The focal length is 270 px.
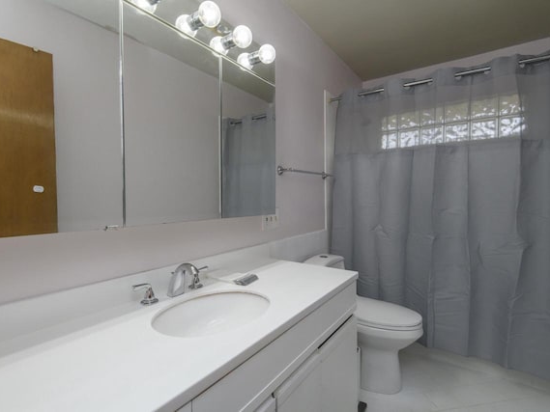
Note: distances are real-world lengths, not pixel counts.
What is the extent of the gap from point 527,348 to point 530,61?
62.1 inches

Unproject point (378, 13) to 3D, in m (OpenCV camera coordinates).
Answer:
(0.64, -1.20, 1.68)

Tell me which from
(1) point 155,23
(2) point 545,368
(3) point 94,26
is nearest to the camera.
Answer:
(3) point 94,26

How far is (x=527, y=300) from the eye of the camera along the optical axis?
149 cm

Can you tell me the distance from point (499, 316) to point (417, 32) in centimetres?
189

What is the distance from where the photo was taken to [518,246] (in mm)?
1486

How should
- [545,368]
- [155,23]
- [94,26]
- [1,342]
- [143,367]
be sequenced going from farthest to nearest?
[545,368] > [155,23] > [94,26] > [1,342] > [143,367]

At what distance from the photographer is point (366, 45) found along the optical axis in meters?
2.03

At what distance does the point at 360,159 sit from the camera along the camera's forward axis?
6.64 ft

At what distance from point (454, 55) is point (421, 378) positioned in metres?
2.42

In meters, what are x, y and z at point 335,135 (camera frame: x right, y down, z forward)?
(0.49, -0.56, 2.15)

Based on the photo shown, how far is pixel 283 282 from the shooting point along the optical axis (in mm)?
1108

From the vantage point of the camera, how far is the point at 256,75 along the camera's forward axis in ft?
4.70

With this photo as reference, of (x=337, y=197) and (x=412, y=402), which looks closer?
(x=412, y=402)

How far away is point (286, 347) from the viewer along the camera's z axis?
2.56ft

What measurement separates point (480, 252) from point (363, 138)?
1044 mm

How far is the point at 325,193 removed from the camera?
2.14 meters

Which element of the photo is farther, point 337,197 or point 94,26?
point 337,197

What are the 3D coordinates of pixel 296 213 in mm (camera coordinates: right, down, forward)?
(141, 51, 1778)

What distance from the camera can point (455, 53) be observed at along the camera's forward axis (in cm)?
214

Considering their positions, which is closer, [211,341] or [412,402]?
[211,341]

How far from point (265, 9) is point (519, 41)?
6.26ft

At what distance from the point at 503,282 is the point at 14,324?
84.6 inches
